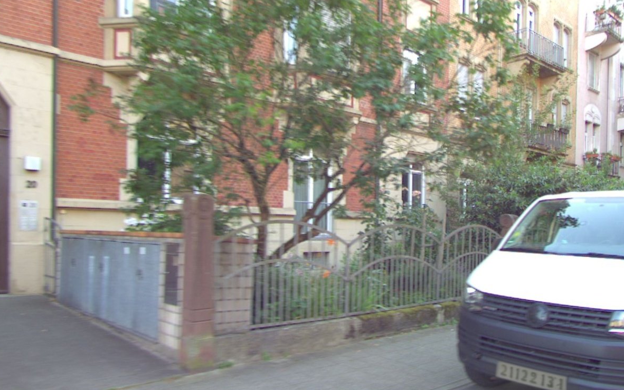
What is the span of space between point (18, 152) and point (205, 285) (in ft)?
20.7

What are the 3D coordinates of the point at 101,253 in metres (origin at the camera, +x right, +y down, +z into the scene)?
(-2.96, 0.80, 7.39)

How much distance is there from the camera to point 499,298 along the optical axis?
4.34 meters

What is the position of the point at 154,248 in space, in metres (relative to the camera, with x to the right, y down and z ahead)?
(-1.84, 0.61, 6.14)

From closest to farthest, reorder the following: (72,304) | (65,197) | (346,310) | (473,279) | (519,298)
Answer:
(519,298), (473,279), (346,310), (72,304), (65,197)

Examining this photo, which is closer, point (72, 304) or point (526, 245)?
point (526, 245)

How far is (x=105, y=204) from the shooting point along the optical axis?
421 inches

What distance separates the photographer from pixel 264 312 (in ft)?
21.6

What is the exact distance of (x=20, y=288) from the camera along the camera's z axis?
9.50 m

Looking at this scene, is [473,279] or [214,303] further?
[214,303]

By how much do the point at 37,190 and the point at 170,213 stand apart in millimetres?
2703

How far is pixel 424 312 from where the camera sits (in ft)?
25.6

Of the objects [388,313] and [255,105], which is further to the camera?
[388,313]

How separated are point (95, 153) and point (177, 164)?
479cm

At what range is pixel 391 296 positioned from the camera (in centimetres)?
827

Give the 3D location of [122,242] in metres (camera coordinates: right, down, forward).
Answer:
(-2.47, 0.61, 6.86)

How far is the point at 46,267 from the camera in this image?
383 inches

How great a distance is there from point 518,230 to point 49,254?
8.36 meters

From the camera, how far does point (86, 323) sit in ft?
23.7

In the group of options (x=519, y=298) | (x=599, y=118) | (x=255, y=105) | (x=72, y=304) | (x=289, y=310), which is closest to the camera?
(x=519, y=298)

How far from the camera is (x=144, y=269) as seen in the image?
630 cm

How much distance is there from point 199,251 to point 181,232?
0.41 m

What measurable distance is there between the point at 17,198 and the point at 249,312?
18.6 feet
